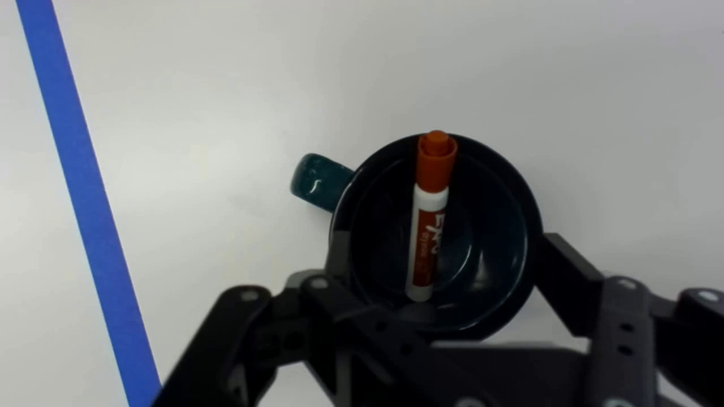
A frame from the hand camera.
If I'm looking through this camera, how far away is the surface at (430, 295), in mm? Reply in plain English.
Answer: The z-distance from the camera to the surface at (430, 295) is 255 millimetres.
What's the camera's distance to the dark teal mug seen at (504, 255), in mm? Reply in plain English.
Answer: The estimated depth of the dark teal mug seen at (504, 255) from the camera is 216 millimetres.
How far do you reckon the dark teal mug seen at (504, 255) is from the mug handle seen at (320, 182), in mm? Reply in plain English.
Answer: The direct distance between the dark teal mug seen at (504, 255) and the mug handle seen at (320, 182) works out to 103 millimetres.
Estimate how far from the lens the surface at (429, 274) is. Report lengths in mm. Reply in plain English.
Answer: From the viewpoint of this photo, the surface at (429, 274) is 238 millimetres away.
